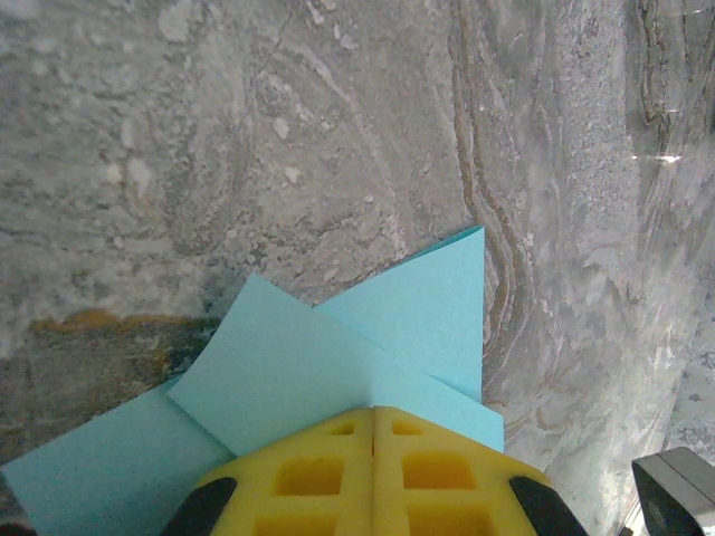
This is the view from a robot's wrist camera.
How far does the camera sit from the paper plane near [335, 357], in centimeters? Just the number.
7.9
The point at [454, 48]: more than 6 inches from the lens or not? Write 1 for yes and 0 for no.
0
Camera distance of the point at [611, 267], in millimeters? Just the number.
204
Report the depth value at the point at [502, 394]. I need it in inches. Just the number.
5.7
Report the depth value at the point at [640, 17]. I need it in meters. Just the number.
0.156
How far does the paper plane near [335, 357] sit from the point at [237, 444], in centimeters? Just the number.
2.2
